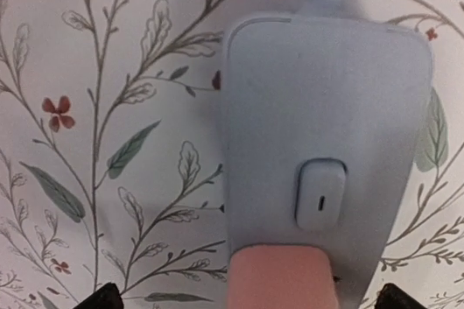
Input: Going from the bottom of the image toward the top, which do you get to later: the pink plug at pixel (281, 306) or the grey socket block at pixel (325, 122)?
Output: The grey socket block
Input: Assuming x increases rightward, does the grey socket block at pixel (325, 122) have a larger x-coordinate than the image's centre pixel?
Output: Yes
